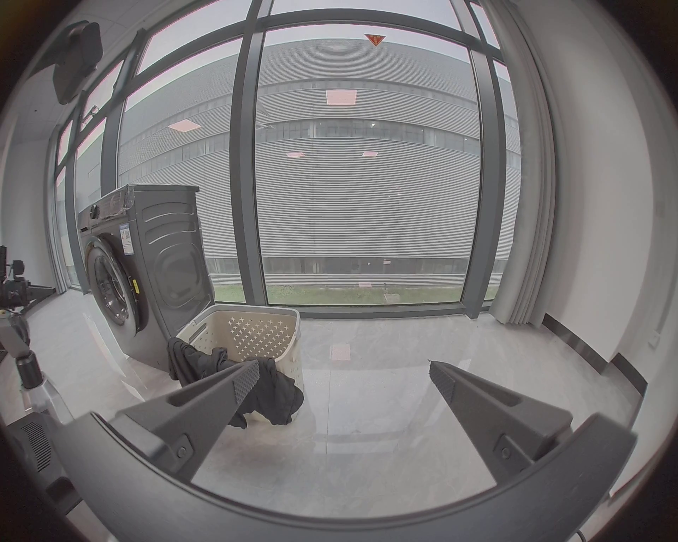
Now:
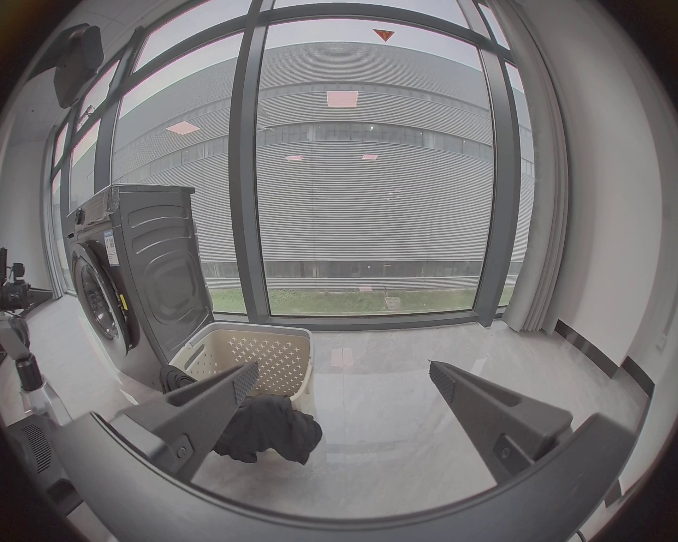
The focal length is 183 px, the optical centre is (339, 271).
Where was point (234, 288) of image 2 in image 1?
[235, 284]
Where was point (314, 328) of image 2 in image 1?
[306, 315]
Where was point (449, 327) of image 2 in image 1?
[436, 318]
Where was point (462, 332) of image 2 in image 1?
[448, 323]
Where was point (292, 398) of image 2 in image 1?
[276, 360]
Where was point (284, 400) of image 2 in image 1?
[269, 361]
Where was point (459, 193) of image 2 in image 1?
[445, 190]
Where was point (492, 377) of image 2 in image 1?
[473, 365]
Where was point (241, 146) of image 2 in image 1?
[240, 149]
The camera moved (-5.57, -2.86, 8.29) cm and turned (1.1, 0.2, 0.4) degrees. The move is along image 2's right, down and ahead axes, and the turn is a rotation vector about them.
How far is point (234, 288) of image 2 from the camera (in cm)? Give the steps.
Match in image 1: (235, 284)
Lens distortion: too large to triangulate
Depth ~ 105.2 cm
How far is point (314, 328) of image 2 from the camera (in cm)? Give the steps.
Match in image 1: (306, 315)
Lens distortion: small
Without the rotation = (306, 315) rotated by (-1.1, -0.2, -0.4) degrees = (306, 319)
Shift in y = 319 - 328 = -9 px, too small to triangulate
Depth ~ 106.1 cm
